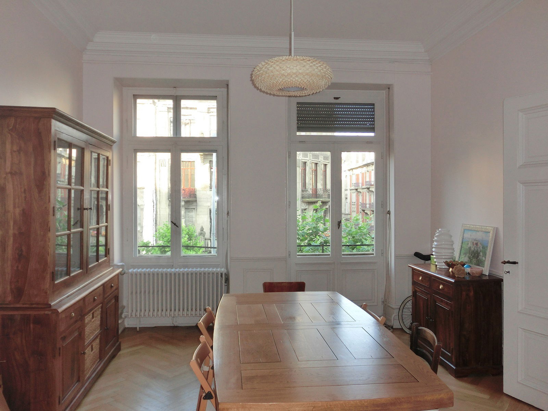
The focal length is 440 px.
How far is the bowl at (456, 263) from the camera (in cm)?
448.1
